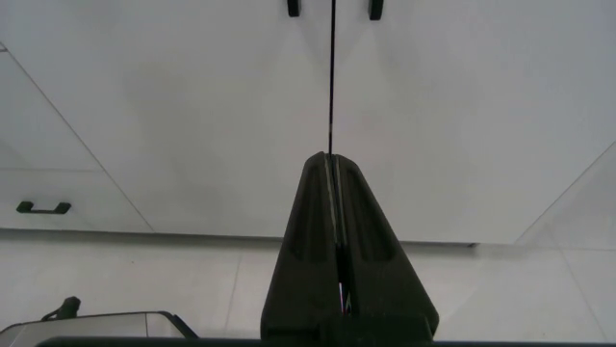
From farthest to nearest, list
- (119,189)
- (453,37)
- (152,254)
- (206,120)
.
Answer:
(152,254)
(119,189)
(206,120)
(453,37)

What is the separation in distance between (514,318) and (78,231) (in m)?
1.059

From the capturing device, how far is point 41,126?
0.437 meters

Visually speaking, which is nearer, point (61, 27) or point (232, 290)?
point (61, 27)

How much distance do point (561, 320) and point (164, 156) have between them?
0.837m

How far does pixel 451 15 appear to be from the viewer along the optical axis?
0.977ft

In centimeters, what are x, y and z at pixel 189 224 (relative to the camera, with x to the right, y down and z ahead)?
(-25.5, 10.8, 66.8)

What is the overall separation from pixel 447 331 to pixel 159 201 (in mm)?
635

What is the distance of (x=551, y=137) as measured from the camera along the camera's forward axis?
428mm

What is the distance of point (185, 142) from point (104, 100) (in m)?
0.112

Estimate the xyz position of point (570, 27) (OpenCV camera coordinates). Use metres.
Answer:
(0.261, -0.146, 0.304)

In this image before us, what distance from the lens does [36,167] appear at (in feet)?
1.703

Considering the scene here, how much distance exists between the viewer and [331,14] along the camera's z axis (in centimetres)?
30.1

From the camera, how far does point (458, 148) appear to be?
45.3 cm

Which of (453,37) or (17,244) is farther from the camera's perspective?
(17,244)

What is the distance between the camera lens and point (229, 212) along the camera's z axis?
2.045 feet

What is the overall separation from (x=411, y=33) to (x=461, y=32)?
5.1 centimetres

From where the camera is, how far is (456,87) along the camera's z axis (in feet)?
1.203

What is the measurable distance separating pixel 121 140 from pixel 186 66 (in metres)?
0.185

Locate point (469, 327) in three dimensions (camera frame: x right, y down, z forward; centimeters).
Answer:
(33.5, 31.6, 63.5)

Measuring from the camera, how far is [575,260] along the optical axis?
0.713 meters

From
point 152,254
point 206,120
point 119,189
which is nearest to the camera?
point 206,120

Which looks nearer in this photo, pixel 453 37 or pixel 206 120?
pixel 453 37
